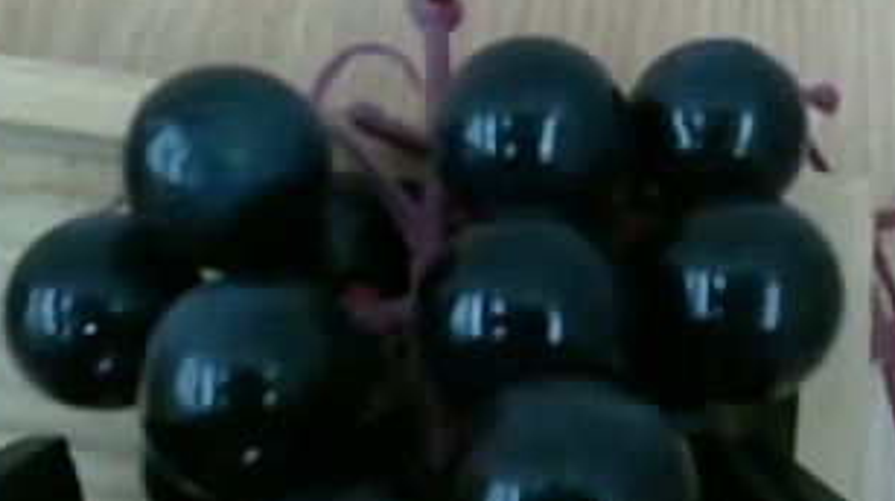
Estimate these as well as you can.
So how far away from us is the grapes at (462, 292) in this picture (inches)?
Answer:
About 3.8 in
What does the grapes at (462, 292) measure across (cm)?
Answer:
About 1.8 cm
